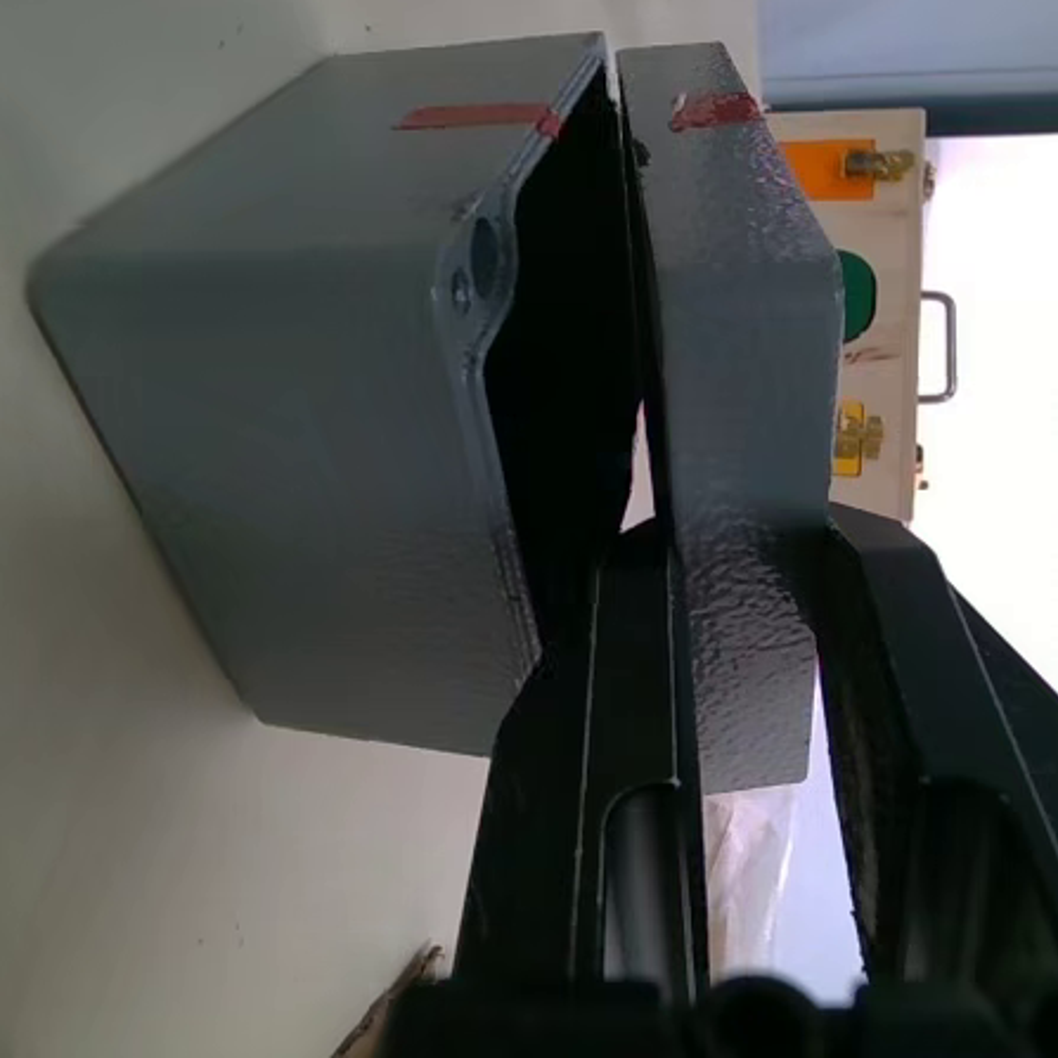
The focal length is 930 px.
Query: Estimate depth: the box. Use centimeters. Tell me briefly.
Result: I'd estimate 8.2 centimetres.
Query: Estimate depth: the lid. Use centimeters. Tell me briefly.
Result: I'd estimate 8.3 centimetres.
Query: Is the breadth of the box smaller than 3.9 centimetres?
Result: No.
